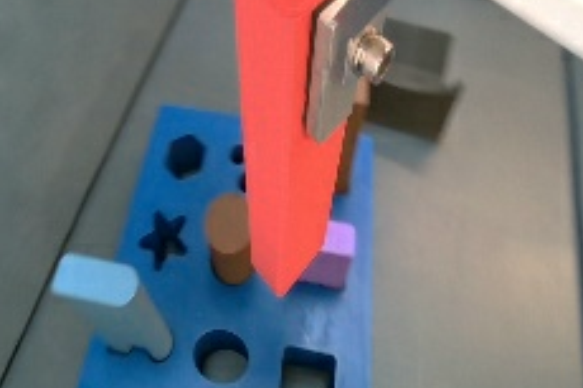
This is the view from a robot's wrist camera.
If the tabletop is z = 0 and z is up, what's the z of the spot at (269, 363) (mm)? 49
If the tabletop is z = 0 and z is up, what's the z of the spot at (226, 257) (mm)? 94
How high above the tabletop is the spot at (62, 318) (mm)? 0
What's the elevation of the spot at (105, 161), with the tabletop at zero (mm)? 0
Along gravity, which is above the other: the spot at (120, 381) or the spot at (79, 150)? spot at (120, 381)
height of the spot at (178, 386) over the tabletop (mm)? 50
